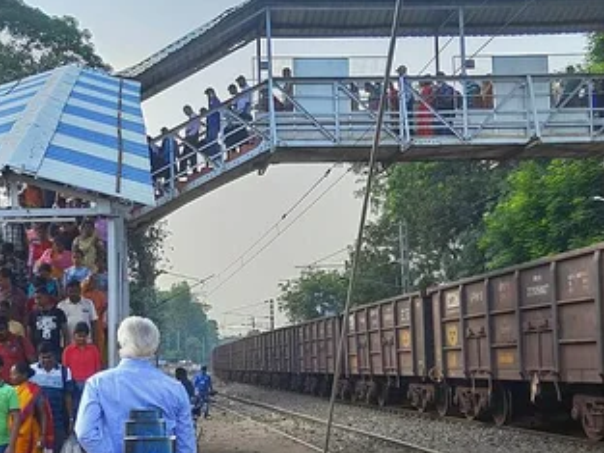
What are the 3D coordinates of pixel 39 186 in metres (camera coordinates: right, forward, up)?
(-2.18, 8.81, 0.34)

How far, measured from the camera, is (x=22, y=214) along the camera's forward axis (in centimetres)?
918

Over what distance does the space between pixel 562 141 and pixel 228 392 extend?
99.6 feet

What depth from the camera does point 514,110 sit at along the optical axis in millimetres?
18146

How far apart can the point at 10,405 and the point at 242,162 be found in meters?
9.88

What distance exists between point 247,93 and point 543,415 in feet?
24.0

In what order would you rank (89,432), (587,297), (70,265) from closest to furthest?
1. (89,432)
2. (70,265)
3. (587,297)

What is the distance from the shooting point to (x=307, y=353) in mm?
34961

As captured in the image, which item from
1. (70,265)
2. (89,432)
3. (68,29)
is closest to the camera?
(89,432)

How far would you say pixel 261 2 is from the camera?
17966 millimetres

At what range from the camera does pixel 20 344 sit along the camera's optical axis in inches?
370

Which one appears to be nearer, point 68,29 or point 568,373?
point 568,373

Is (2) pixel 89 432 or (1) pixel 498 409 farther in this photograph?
(1) pixel 498 409

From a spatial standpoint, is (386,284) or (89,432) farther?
(386,284)

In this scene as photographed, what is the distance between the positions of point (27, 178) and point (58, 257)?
2.51m

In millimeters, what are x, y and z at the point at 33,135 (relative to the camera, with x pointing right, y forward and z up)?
(-2467, 9733, 834)

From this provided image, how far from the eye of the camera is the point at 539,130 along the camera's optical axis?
712 inches

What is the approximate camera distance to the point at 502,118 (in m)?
18.2

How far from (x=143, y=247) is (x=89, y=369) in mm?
22309

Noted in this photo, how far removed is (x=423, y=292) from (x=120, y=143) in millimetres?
11412

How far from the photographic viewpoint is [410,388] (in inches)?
925

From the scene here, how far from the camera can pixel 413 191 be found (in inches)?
1634

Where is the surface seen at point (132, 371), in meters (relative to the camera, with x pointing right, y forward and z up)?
(-0.76, 4.72, -0.65)
